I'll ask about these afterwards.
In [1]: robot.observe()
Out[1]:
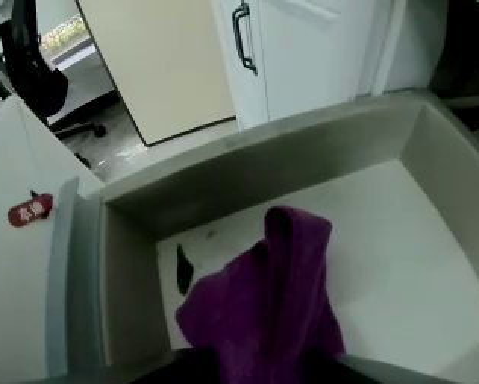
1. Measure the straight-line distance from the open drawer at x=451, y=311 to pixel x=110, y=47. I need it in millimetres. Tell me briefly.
I'd say 1172mm.
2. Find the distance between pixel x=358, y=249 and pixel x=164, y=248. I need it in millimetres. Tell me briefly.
Estimated: 135mm.
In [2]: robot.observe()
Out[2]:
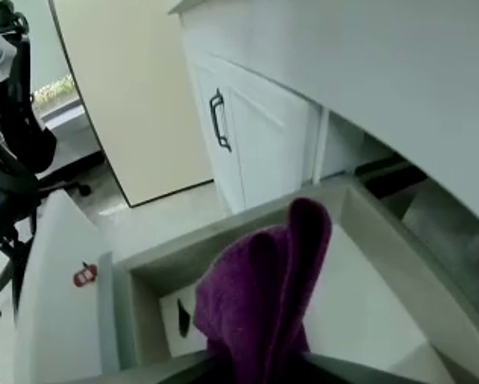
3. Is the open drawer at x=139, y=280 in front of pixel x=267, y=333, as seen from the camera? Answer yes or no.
No.
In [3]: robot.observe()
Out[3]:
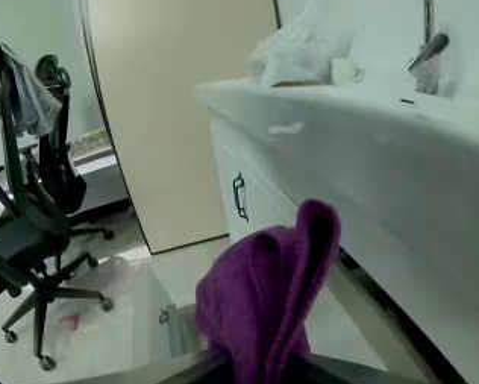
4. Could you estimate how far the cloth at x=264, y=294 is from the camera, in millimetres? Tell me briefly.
About 86mm.
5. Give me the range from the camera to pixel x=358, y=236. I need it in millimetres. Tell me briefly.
Estimated at 186mm.
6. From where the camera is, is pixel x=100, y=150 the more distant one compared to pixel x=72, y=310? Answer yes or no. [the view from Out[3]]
Yes.
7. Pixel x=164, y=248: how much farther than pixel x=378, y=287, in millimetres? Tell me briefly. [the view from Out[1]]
Close to 50mm.
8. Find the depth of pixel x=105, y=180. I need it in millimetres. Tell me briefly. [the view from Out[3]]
Its depth is about 1657mm.
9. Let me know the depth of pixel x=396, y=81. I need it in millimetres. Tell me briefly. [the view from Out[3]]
Roughly 505mm.
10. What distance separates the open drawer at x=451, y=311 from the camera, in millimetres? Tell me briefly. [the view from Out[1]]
It's about 91mm away.
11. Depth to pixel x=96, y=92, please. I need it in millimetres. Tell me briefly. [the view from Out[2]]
Maybe 896mm.
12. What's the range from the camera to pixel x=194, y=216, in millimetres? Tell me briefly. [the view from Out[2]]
It's about 1053mm away.
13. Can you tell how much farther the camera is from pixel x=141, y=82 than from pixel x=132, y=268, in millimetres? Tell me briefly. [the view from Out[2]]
I'd say 761mm.
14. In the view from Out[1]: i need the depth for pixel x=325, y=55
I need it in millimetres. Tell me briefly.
That's 176mm.
